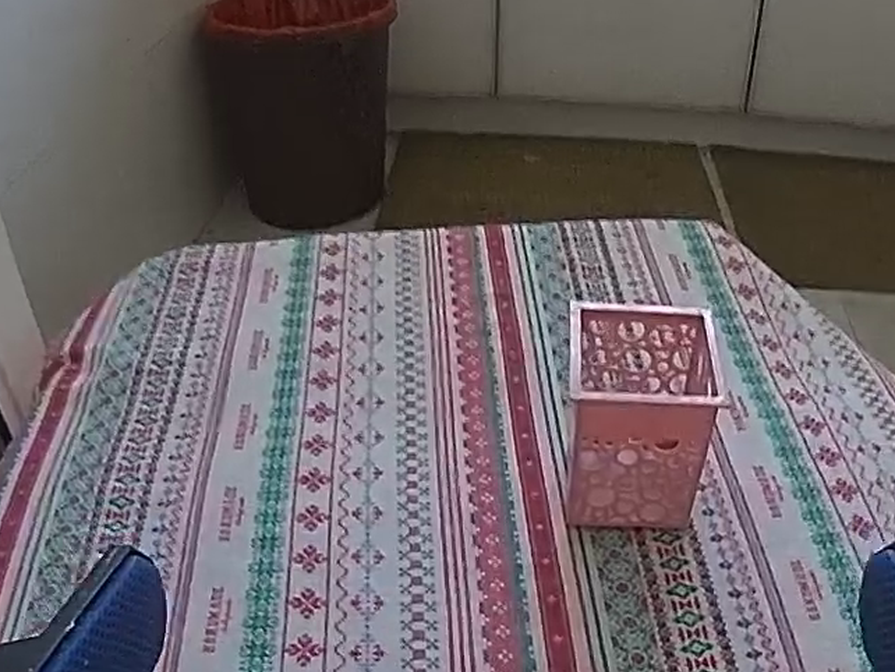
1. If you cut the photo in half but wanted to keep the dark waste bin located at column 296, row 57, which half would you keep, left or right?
Left.
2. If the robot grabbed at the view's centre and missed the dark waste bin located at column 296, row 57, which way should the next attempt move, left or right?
Left.
